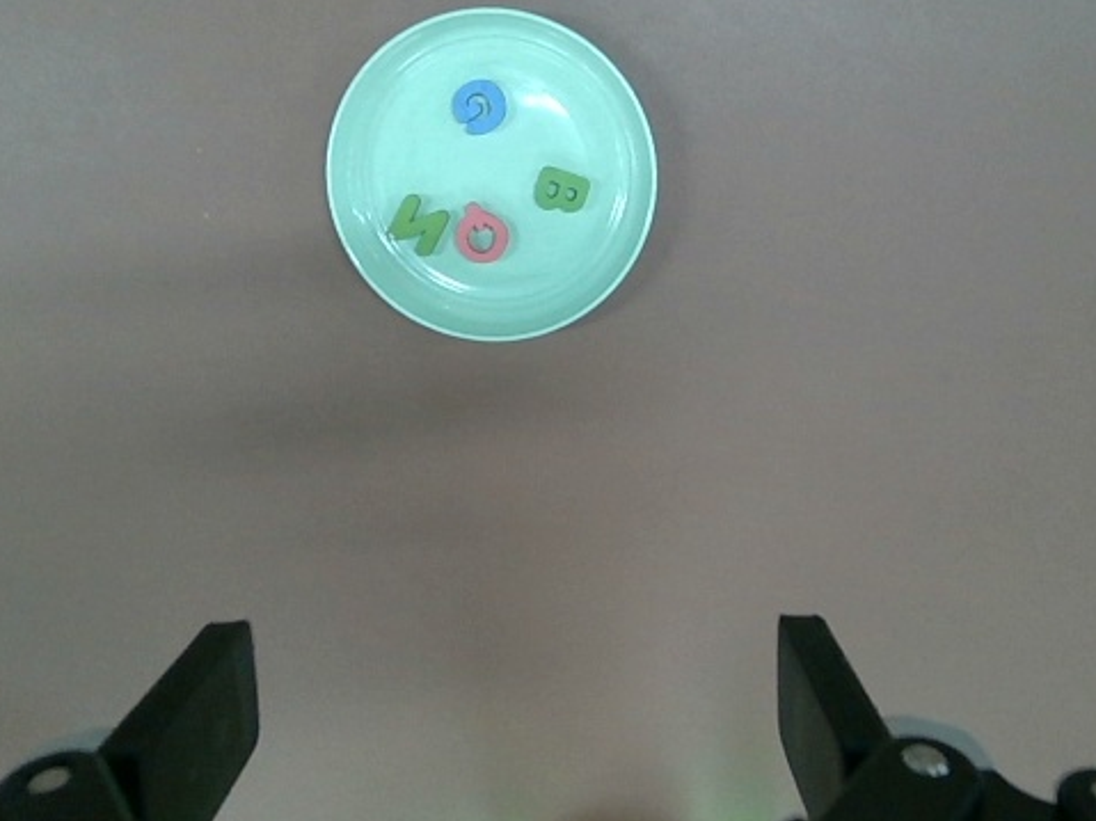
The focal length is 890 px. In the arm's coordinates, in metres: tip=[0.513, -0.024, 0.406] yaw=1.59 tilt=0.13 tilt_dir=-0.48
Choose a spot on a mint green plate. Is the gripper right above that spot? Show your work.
Mint green plate: at (490, 158)
Where the gripper would land: (590, 264)
Error right in the picture ≈ -0.062 m
Error up in the picture ≈ 0.065 m
Picture right, in the arm's axes = (cos(yaw), sin(yaw)) = (cos(1.59), sin(1.59)) = (-0.019, 1.000)
Picture up, in the arm's axes = (-sin(yaw), cos(yaw)) = (-1.000, -0.019)
Move = error right * picture right + error up * picture up = -0.062 * (-0.019, 1.000) + 0.065 * (-1.000, -0.019) = (-0.064, -0.063) m
New position = tip + move = (0.513, -0.024) + (-0.064, -0.063) = (0.449, -0.087) m
Length of the move = sqrt((-0.064)^2 + (-0.063)^2) = 0.090 m
Lined up (within 0.02 m)? 0.090 >= 0.02, so no
